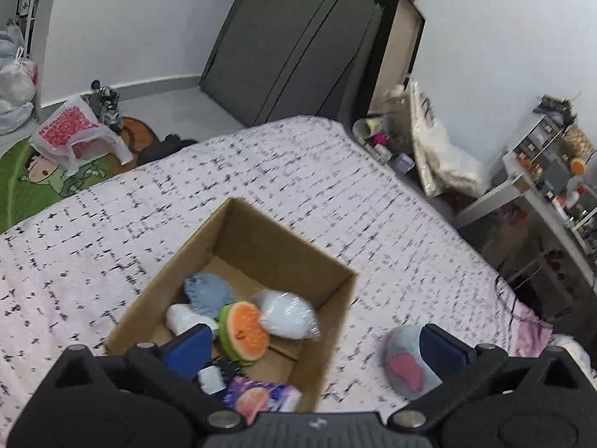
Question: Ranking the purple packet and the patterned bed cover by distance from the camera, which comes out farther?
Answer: The patterned bed cover

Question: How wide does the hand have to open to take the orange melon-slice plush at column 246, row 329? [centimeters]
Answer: Roughly 4.5 centimetres

